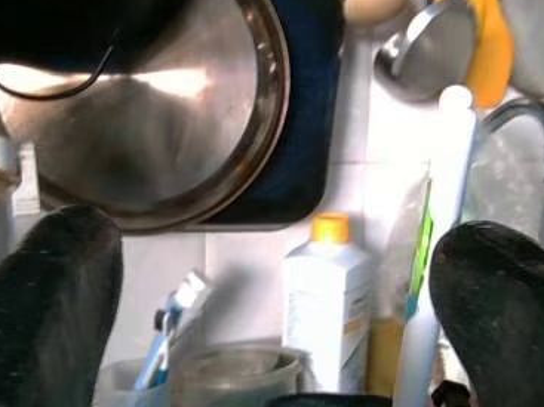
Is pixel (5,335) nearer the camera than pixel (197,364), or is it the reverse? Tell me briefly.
Pixel (5,335).
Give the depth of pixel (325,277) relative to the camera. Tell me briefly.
Somewhere near 0.580 m.
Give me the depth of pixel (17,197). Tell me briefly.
0.346 m or so.
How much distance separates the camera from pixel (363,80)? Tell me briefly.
Approximately 0.668 m.
